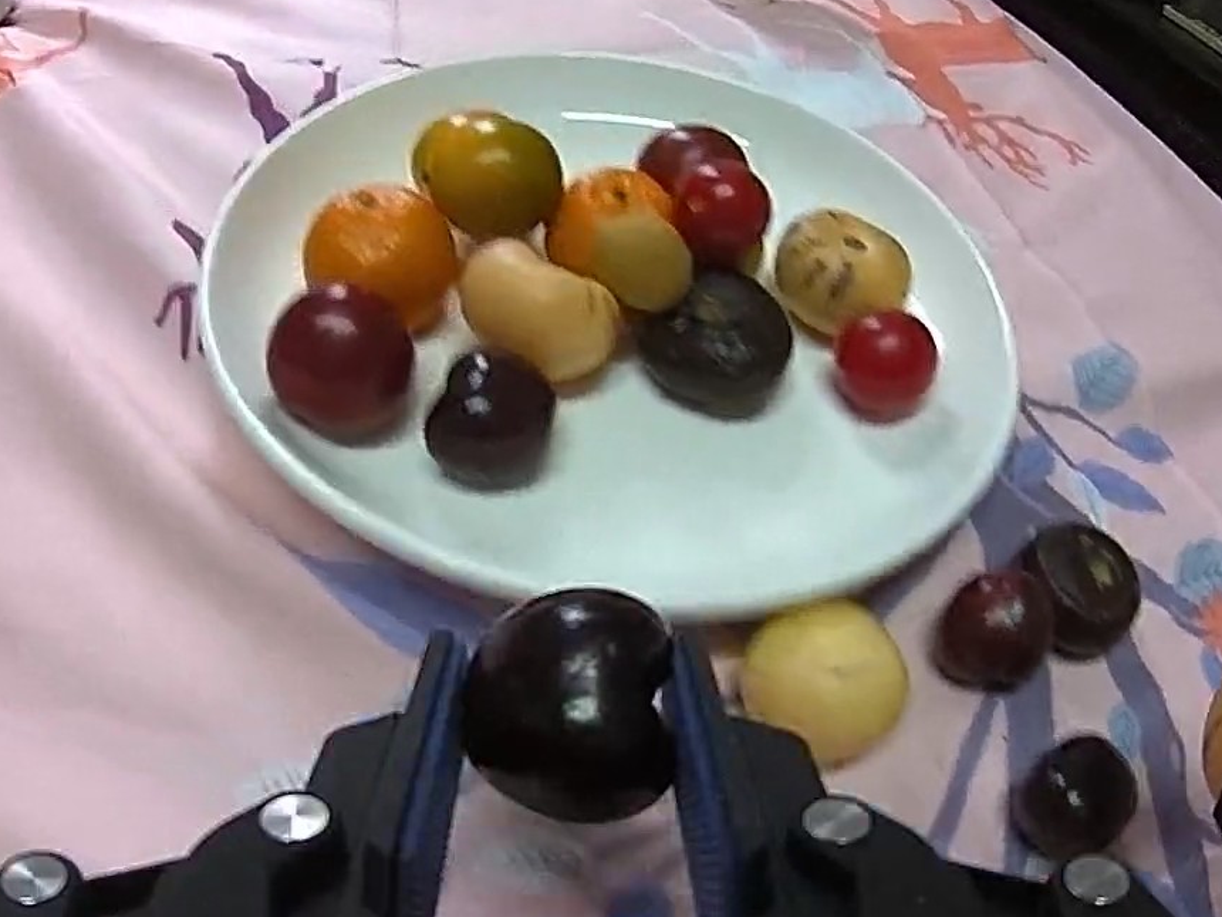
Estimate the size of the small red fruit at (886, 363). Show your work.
Physical size ≈ 3.2 cm
Edge pixels: (886, 312), (886, 420)
Size in pixels = 420 − 312 = 108 px
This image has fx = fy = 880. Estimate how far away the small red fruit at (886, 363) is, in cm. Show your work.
Depth = focal length × physical size ÷ size in pixels = 880 × 3.2 ÷ 108 = 26.1 cm
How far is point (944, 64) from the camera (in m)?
0.441
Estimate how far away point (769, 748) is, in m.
0.095
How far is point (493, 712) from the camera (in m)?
0.108
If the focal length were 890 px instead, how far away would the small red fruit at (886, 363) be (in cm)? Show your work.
Depth = focal length × physical size ÷ size in pixels = 890 × 3.2 ÷ 108 = 26.4 cm
